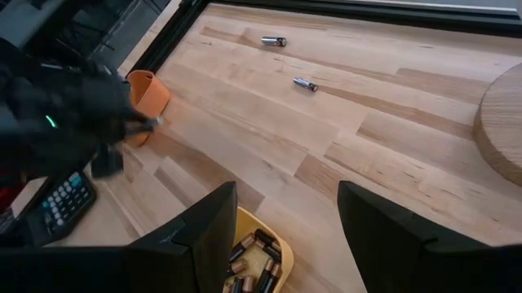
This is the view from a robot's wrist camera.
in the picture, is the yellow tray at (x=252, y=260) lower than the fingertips Yep.
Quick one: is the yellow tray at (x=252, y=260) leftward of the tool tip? Yep.
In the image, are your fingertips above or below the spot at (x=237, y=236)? Above.
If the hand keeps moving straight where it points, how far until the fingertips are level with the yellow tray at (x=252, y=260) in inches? 6.6 inches.
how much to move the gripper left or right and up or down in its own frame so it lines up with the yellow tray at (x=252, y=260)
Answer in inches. Left 1.1 inches / down 7.8 inches.
